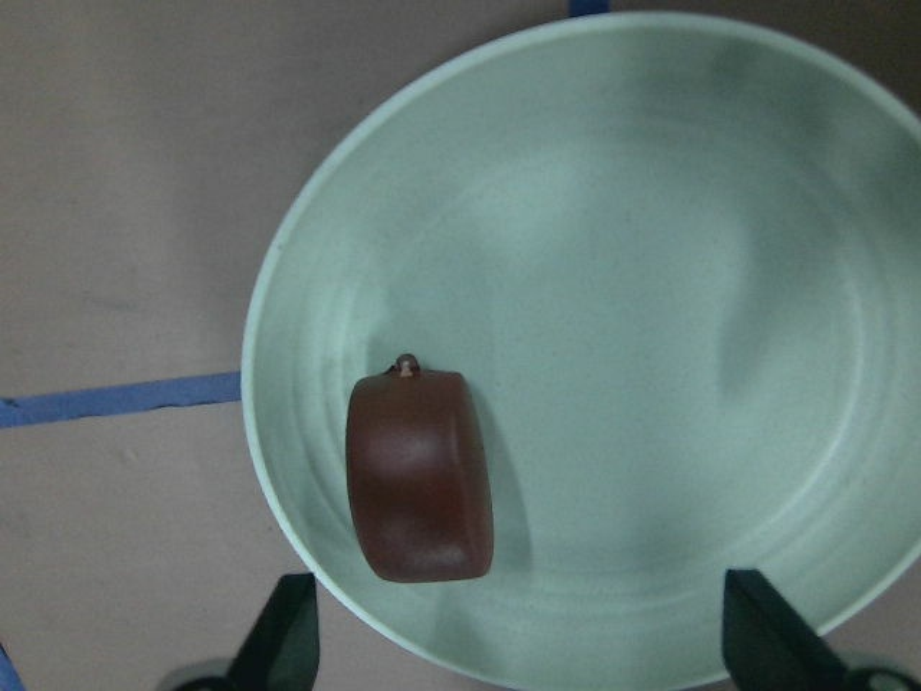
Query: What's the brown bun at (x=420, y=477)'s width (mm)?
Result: Something like 37 millimeters.
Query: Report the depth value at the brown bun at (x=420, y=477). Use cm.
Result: Somewhere near 16.9 centimeters.
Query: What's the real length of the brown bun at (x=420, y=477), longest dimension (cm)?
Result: Looks like 6.3 centimeters.
